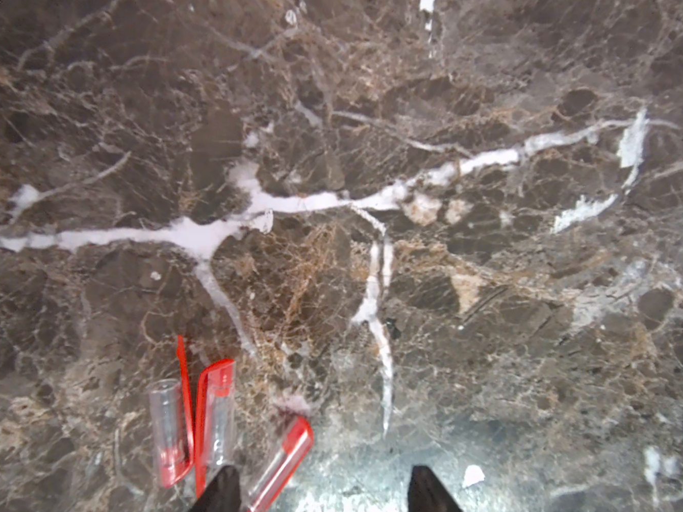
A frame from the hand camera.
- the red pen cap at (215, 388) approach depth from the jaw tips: 3 cm
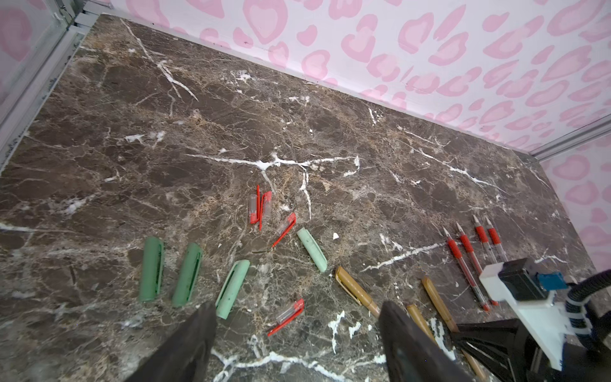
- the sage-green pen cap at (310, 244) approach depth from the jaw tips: 16 cm
